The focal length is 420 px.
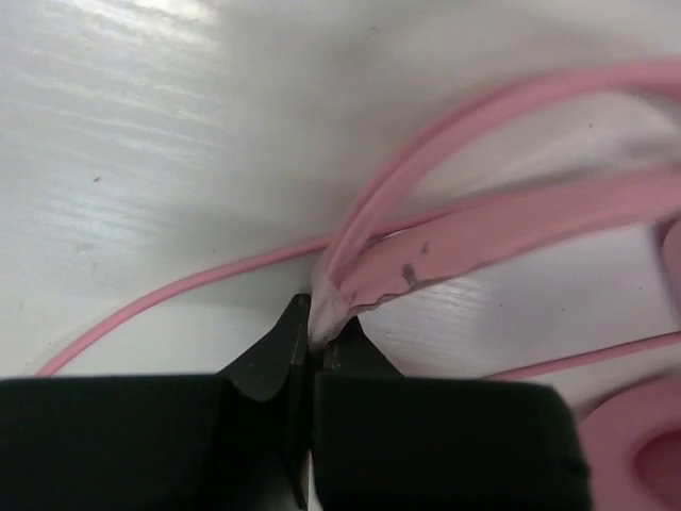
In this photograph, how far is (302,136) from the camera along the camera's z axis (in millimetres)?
123

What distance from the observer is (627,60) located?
12.7cm

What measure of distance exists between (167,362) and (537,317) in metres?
0.145

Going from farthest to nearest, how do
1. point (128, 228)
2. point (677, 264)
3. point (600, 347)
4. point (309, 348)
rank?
1. point (600, 347)
2. point (677, 264)
3. point (128, 228)
4. point (309, 348)

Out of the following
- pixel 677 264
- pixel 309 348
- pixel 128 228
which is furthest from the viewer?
pixel 677 264

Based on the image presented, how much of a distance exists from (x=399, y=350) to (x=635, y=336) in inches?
4.26

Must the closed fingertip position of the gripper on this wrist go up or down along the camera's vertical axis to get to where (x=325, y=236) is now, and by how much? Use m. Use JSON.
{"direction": "up", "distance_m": 0.024}

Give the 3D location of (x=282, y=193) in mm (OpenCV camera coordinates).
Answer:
(-18, -21, 130)

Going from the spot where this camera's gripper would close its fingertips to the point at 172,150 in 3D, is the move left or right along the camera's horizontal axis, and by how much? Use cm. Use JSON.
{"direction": "left", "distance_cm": 4.2}

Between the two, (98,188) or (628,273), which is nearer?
(98,188)

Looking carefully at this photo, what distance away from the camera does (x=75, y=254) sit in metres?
0.129

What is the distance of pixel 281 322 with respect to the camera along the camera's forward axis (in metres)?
0.115

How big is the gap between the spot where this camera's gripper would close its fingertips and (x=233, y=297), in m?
0.031

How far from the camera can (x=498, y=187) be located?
0.139 meters

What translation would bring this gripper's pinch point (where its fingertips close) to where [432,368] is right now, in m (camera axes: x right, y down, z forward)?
(0.044, 0.029, 0.024)

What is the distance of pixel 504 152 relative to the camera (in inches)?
5.30

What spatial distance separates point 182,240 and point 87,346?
0.054 meters

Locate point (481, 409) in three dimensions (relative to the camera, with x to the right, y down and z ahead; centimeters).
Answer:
(1.1, 1.2, 3.3)

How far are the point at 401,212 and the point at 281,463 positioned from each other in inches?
3.52

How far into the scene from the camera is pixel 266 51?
0.112 meters

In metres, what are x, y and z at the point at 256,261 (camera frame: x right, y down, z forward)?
(-0.028, 0.001, 0.138)

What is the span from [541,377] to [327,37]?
16.3 centimetres

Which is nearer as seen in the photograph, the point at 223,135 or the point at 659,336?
the point at 223,135

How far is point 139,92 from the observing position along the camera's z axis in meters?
0.111

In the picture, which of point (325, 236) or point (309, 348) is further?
point (325, 236)

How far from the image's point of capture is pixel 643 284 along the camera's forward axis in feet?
0.554
